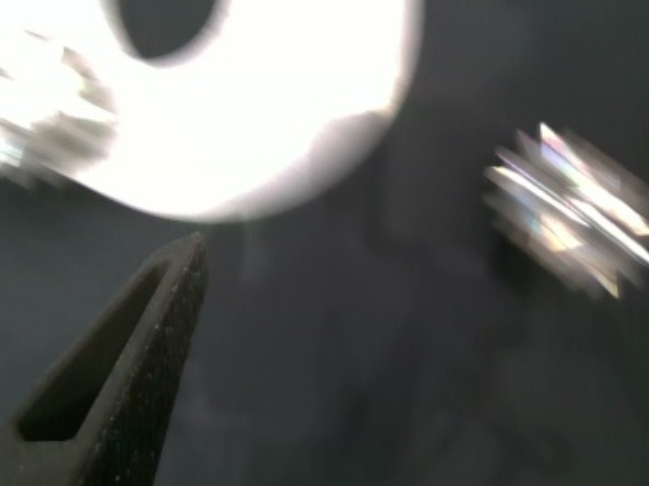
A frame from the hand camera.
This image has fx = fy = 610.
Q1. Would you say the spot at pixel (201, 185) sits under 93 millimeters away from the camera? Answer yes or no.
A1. no

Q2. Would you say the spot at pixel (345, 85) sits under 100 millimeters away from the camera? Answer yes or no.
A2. no

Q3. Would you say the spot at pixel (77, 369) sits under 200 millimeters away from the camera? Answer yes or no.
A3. yes

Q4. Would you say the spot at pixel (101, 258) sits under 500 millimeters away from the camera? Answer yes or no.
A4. yes

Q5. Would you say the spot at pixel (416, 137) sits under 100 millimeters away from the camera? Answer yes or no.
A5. no

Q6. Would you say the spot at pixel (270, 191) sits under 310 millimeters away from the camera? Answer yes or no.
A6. yes

